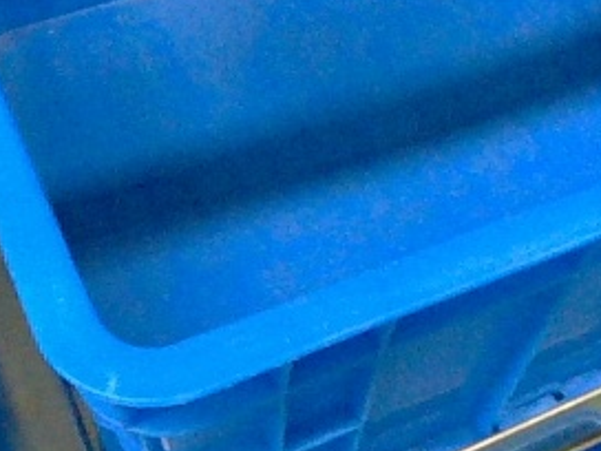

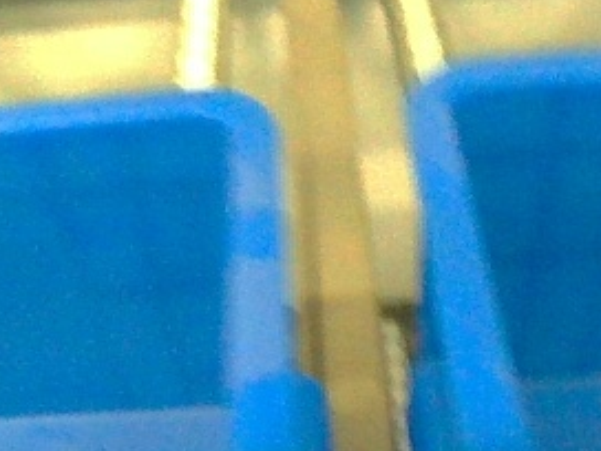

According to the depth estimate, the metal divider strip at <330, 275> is 456 mm from the camera.
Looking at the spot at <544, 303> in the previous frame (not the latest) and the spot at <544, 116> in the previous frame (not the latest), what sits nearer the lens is the spot at <544, 303> in the previous frame (not the latest).
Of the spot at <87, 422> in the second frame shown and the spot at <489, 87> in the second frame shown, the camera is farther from the spot at <87, 422> in the second frame shown.
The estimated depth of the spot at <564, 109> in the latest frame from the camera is 298 mm.
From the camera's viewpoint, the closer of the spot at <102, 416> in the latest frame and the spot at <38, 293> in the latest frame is the spot at <38, 293> in the latest frame.
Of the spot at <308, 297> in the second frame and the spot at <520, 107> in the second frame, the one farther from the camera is the spot at <308, 297> in the second frame.
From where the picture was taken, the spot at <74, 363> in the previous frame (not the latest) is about 197 mm away.
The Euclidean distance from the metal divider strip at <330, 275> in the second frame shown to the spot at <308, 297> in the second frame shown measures 21 mm.
